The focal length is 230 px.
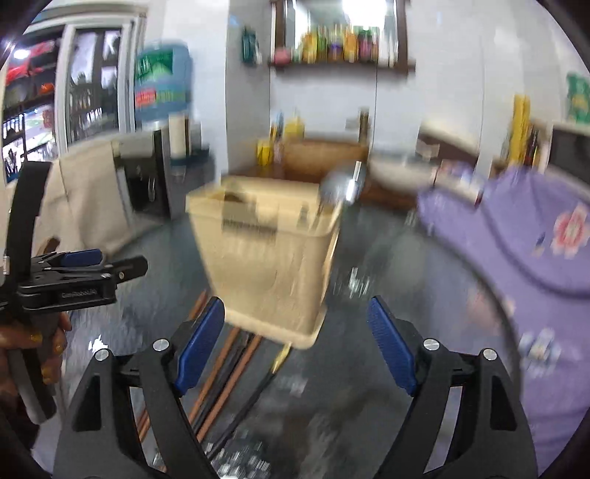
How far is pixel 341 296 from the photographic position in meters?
0.318

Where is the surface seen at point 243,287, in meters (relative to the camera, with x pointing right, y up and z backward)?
(-0.052, -0.050, -0.221)

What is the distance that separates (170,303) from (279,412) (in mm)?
217

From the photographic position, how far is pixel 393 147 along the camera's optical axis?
1020mm

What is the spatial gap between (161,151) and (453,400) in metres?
1.068

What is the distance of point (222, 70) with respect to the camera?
0.749 meters

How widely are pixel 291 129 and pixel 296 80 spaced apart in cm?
29.7

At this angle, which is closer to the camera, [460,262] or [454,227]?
[460,262]

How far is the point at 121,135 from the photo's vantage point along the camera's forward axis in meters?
0.785

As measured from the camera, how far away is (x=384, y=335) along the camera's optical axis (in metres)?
0.090

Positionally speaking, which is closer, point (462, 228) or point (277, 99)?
point (462, 228)

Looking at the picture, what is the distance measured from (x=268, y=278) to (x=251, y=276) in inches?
0.71

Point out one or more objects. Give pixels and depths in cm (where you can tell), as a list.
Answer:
- utensil basket (266, 258): 18.7 cm
- spoon (341, 182): 20.0 cm
- glass bench (405, 294)

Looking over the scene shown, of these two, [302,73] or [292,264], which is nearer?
[292,264]

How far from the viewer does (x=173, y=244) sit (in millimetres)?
431

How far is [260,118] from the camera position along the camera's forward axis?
3.591 feet

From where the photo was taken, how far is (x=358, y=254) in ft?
1.353

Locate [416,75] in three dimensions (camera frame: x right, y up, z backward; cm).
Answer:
(60.0, 80.8, -78.9)
